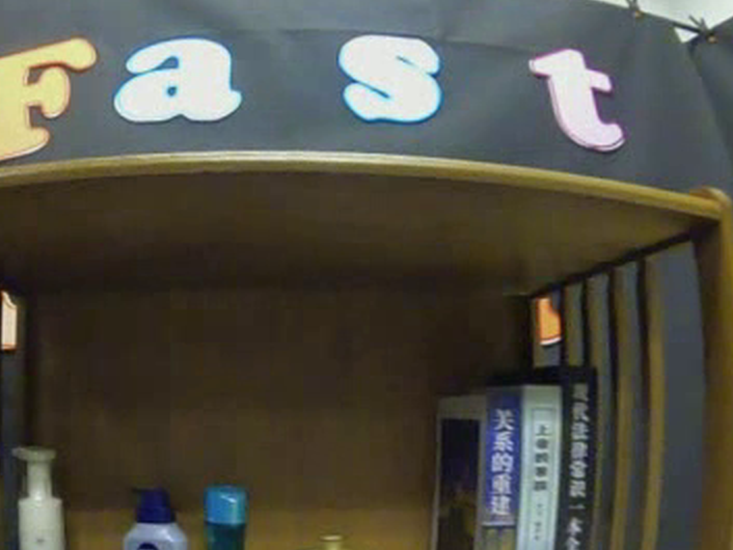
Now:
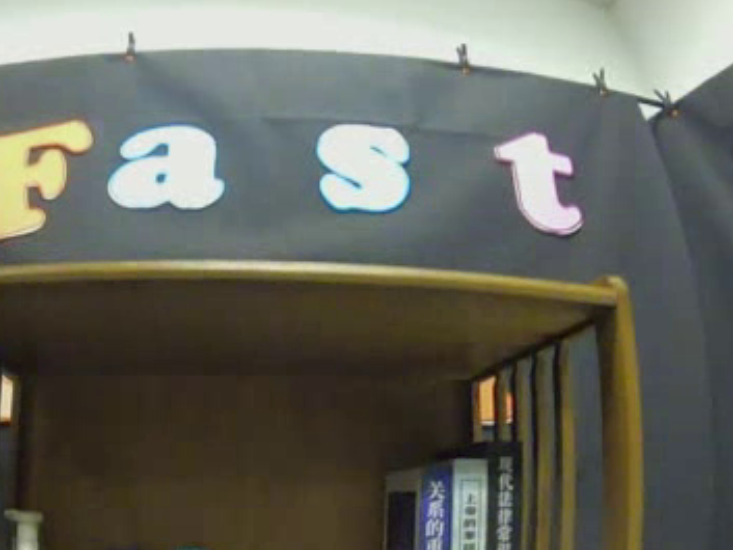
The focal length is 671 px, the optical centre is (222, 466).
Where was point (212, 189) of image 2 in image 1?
[228, 101]
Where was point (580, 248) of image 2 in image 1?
[623, 166]
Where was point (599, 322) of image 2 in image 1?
[697, 235]
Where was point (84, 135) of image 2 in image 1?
[86, 52]
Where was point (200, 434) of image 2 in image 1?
[229, 359]
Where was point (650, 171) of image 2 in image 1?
[692, 94]
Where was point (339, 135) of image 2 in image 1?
[363, 46]
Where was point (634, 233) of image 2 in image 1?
[678, 155]
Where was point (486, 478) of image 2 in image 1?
[560, 407]
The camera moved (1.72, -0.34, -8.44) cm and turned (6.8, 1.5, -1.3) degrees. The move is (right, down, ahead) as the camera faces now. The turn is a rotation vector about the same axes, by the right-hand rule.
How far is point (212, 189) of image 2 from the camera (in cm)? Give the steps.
In image 1: (228, 101)
Lens distortion: too large to triangulate
Depth by eye ≈ 112.2 cm
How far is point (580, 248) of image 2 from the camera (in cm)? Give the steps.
In image 1: (623, 166)
Lens distortion: too large to triangulate
Depth by eye ≈ 106.2 cm
